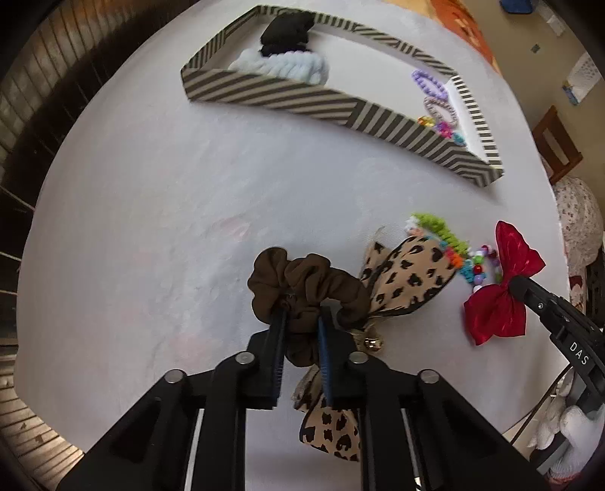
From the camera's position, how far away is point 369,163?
0.175 meters

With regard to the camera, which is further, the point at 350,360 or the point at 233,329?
the point at 233,329

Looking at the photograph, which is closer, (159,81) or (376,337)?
(376,337)

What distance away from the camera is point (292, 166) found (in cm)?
16.1

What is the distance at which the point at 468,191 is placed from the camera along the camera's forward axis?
0.649 ft

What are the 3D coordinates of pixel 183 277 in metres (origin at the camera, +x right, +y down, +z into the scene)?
(-0.074, 0.015, 0.131)

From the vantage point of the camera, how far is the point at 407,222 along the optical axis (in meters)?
0.167

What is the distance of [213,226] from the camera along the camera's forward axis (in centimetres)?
14.1

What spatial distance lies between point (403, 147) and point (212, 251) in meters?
0.186

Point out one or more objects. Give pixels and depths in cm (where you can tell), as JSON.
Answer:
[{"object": "black scrunchie", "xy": [287, 28]}, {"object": "wooden chair", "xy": [556, 143]}, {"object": "brown scrunchie", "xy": [302, 283], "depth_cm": 11.1}, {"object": "pale blue scrunchie", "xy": [284, 64], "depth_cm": 14.1}, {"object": "leopard-print bow", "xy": [408, 275], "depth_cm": 12.5}]

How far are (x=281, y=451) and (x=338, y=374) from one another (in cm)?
10.6

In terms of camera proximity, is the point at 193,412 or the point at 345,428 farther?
the point at 345,428

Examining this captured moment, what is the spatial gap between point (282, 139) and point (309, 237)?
0.081 meters

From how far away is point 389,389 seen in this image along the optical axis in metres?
0.061

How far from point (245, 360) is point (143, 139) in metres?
0.187

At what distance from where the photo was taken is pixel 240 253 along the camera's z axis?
0.141 m

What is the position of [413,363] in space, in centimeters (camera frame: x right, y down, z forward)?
(8.3, 8.2, 14.6)

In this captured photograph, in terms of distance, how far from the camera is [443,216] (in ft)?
0.592
